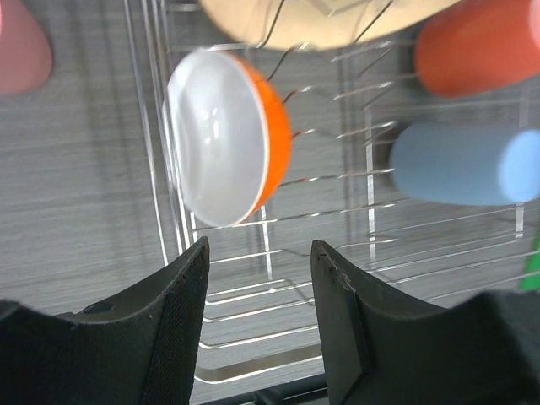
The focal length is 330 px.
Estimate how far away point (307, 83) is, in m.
0.313
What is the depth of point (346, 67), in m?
0.320
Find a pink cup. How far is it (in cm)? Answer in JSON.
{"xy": [25, 50], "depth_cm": 19.5}
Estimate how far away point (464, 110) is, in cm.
36.1
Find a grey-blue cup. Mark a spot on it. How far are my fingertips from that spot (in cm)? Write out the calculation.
Where the fingertips would meet: at (263, 245), depth ≈ 14.9 cm
Grey-blue cup: at (449, 164), depth ≈ 25.6 cm
Forward = object depth − fingertip depth = 25.6 − 14.9 = 10.7 cm
Right of the fingertips ≈ 14.3 cm
Down from the fingertips ≈ -5.0 cm
Distance = √(forward² + right² + down²) = √(10.7² + 14.3² + (-5.0)²) = 18.5 cm
